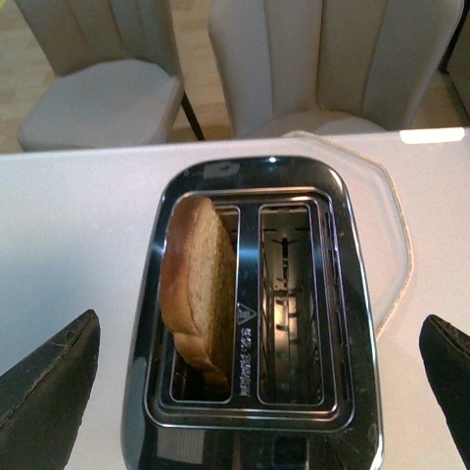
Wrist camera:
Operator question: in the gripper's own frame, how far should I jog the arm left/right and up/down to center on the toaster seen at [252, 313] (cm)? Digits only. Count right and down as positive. (0.8, 9.9)
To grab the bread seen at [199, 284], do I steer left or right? left
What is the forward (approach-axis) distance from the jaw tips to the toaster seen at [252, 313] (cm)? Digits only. 12.0
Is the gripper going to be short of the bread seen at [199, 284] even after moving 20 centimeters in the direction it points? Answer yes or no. no
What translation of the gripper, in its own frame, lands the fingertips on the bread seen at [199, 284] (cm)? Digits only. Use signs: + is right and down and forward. (-2.6, 7.9, 12.4)
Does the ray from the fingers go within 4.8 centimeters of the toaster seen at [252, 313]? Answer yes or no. no
